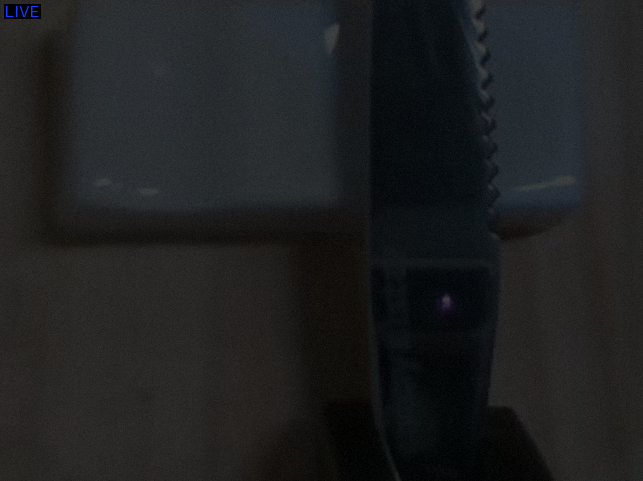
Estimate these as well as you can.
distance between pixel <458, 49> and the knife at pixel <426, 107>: 8 millimeters
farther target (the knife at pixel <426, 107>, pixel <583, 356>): pixel <583, 356>
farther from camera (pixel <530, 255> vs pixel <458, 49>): pixel <530, 255>
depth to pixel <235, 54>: 206 millimeters
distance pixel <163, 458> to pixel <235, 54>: 58 millimeters
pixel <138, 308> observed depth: 211 millimeters
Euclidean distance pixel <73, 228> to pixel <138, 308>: 15 millimeters
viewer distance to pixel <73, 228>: 207 millimeters
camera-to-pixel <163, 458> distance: 207 millimeters
